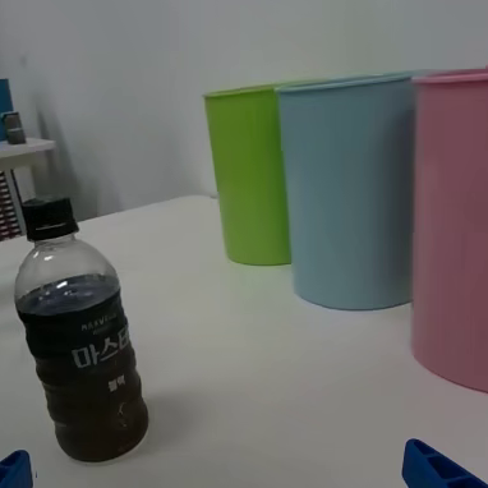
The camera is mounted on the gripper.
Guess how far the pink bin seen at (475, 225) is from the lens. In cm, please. 33.3 cm.
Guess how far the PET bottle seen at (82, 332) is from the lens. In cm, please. 31.1 cm.
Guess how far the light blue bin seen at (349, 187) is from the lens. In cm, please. 47.1 cm.
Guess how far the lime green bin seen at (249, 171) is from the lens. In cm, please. 62.8 cm.
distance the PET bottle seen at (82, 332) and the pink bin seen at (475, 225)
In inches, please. 10.5 in.
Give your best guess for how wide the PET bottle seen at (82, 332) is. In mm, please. 66 mm.
